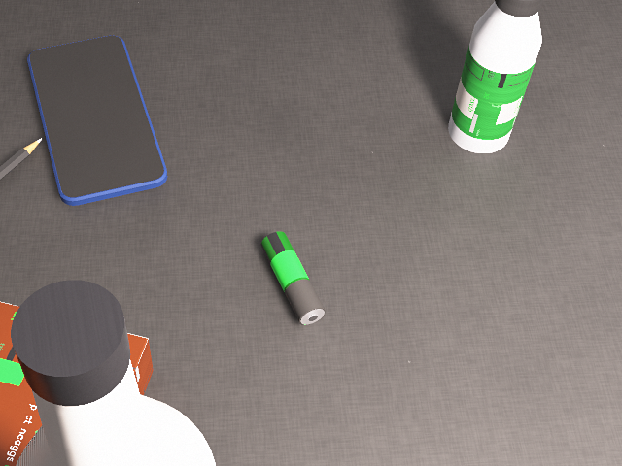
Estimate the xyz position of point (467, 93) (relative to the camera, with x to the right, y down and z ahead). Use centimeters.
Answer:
(11.0, -9.8, 66.5)

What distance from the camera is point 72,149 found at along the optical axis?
2.190 feet

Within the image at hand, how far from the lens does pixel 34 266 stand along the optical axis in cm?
61.5

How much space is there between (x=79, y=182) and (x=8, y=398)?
0.19 m

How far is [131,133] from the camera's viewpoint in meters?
0.68

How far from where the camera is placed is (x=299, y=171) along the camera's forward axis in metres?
0.68

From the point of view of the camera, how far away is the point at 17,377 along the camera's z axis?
1.710ft

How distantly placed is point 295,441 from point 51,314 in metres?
0.33

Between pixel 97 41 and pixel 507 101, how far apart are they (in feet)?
1.05

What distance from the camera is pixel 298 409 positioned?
566 mm

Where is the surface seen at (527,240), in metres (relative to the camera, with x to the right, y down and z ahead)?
(0.149, 0.005, 0.654)

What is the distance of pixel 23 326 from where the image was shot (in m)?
0.25

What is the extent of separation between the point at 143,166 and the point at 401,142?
0.19 m

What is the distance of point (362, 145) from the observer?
698 mm

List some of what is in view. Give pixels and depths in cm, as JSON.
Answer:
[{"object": "phone", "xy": [95, 120], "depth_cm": 68.5}, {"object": "battery", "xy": [293, 279], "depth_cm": 60.1}]
